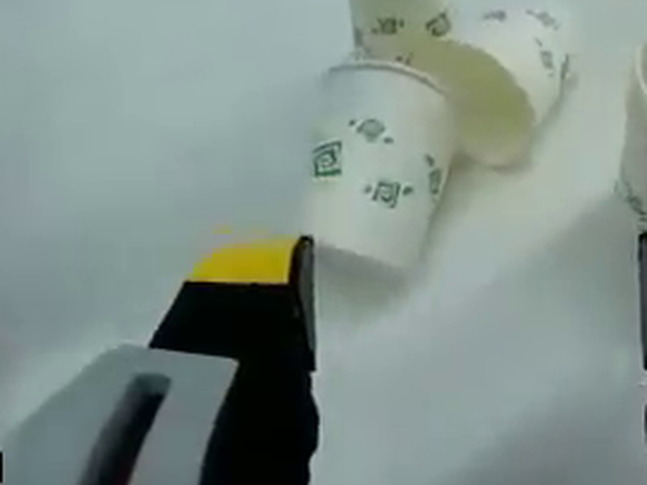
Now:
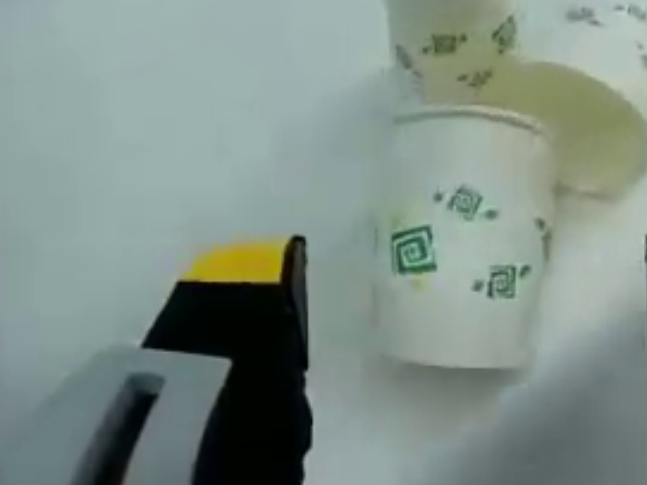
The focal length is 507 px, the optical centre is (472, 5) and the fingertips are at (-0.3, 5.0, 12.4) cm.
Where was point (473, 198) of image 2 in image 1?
[377, 127]
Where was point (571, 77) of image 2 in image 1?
[475, 56]
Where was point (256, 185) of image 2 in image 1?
[226, 134]
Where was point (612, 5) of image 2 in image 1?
[524, 10]
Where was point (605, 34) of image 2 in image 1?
[510, 30]
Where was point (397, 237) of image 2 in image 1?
[316, 151]
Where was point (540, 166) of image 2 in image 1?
[437, 115]
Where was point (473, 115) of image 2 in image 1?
[388, 69]
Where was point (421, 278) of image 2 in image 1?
[328, 180]
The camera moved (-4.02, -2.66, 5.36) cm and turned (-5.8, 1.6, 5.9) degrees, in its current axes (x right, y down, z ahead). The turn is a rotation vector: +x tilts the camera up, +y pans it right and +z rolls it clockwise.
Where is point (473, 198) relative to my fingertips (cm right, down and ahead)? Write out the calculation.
Match in image 1: (377, 127)
Lens distortion: small
Corrected for the turn = (377, 127) rotated by (5.8, -1.6, -5.9) degrees = (375, 84)
Shift in y = 84 − 198 = -114 px
Pixels from centre = 84 − 5 = 79 px
Depth = (focal length × move down − pixels from centre × move ahead) / shift = (507 × (-2.66) − 79 × 5.36) / (-114) = (-1348.62 − 423.44) / (-114) = -1772.06 / (-114) = 15.5 cm
Right of the camera ≈ 0.0 cm
Down from the camera ≈ 6.2 cm
Offset = (right, down, depth) − fingertips = (0.0, 6.2, 15.5) − (-0.3, 5.0, 12.4) = (0.3, 1.2, 3.1) cm
Between the fingers? no
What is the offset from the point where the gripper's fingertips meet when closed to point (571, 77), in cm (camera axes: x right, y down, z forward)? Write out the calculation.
Match in image 1: (475, 56)
Lens distortion: small
Corrected for the turn = (475, 56) rotated by (5.8, -1.6, -5.9) degrees = (463, 5)
Shift in x = 463 − 571 = -108 px
Pixels from centre = 463 − 472 = -9 px
Depth = (focal length × move right − pixels from centre × move ahead) / shift = (507 × (-4.02) − (-9) × 5.36) / (-108) = (-2038.14 − (-48.24)) / (-108) = -1989.9 / (-108) = 18.4 cm
Right of the camera = (x − centre x) × depth / focal length = (571 − 472) × 18.4 / 507 = 3.6 cm
Down from the camera = (y − centre y) × depth / focal length = (77 − 5) × 18.4 / 507 = 2.6 cm
Offset = (right, down, depth) − fingertips = (3.6, 2.6, 18.4) − (-0.3, 5.0, 12.4) = (3.9, -2.4, 6.0) cm
Between the fingers? no
